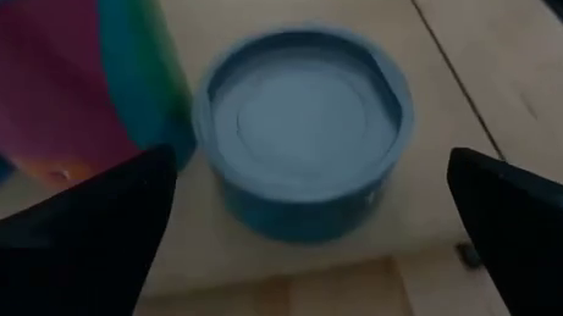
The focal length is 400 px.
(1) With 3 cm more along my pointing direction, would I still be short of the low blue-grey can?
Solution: No
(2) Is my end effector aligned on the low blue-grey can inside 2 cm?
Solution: Yes
